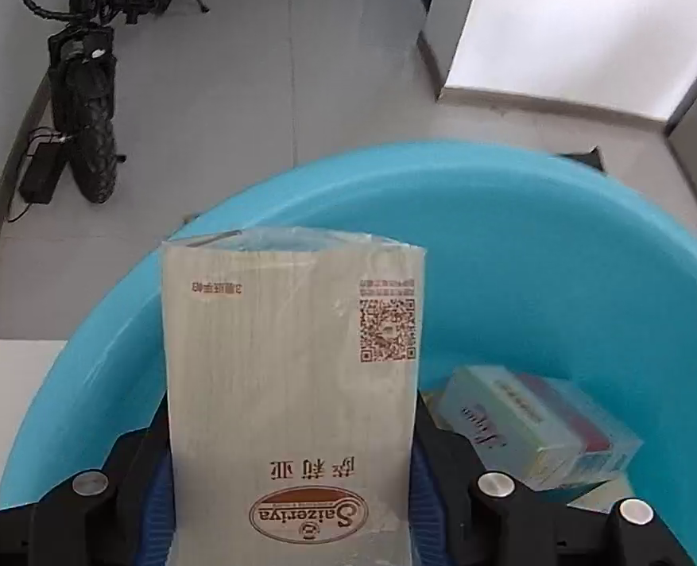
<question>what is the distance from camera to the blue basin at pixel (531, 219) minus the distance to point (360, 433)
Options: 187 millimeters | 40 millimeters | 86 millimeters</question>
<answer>86 millimeters</answer>
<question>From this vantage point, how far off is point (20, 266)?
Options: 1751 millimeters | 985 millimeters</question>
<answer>985 millimeters</answer>
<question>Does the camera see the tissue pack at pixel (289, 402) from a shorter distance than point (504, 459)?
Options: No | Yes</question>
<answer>Yes</answer>
